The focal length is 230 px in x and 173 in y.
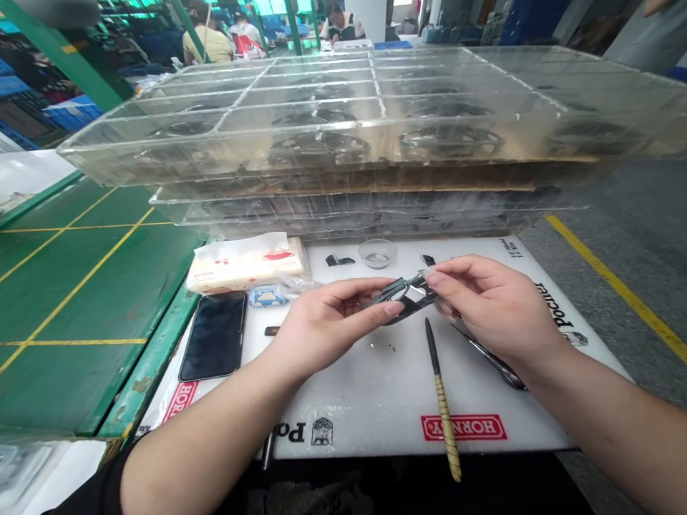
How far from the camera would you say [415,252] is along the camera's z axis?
1.374ft

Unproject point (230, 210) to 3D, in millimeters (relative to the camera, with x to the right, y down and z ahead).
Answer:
(-159, -88, 327)

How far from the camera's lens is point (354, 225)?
1.164 feet

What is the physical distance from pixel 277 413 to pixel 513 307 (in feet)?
0.83

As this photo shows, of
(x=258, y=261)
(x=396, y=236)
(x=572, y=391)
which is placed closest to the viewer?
(x=572, y=391)

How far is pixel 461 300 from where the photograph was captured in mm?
200

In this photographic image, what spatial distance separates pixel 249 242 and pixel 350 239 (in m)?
0.19

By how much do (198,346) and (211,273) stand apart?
5.52 inches

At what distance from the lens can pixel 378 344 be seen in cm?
31.3

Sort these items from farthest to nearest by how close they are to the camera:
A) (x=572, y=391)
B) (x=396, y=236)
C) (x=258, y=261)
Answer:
(x=396, y=236) → (x=258, y=261) → (x=572, y=391)

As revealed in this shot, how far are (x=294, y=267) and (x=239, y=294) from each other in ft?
0.39

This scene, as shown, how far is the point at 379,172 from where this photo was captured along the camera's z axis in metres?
0.26

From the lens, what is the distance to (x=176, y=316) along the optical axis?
39.2 centimetres

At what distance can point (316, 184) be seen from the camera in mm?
269

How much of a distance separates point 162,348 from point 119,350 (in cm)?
7.3

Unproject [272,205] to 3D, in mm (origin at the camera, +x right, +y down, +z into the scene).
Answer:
(-93, -92, 306)

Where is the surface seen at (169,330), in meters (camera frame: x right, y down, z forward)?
(-0.278, 0.156, 0.374)

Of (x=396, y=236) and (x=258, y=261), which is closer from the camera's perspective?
(x=258, y=261)

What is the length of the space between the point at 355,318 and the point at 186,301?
0.36m

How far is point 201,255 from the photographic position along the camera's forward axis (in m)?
0.36

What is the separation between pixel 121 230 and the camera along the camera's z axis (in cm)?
58.3
